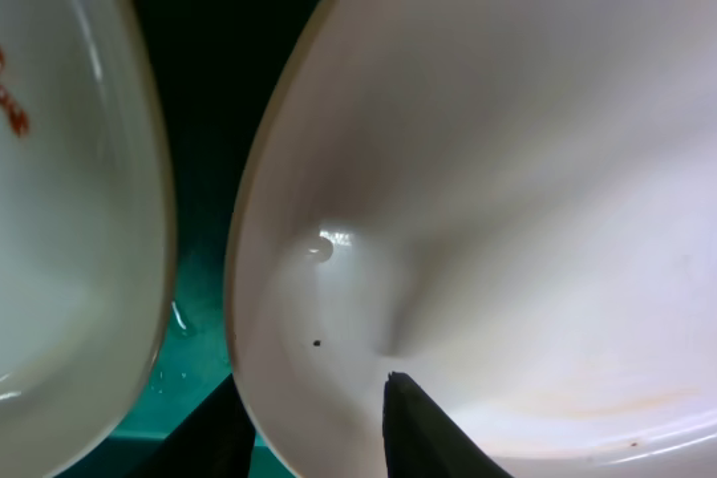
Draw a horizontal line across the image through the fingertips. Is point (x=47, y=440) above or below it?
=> Point (x=47, y=440) appears below the fingertips in the image.
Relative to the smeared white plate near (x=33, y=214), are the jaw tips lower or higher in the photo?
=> In the photo, the jaw tips appear lower than the smeared white plate near (x=33, y=214).
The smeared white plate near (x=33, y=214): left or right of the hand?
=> Left, that's it.
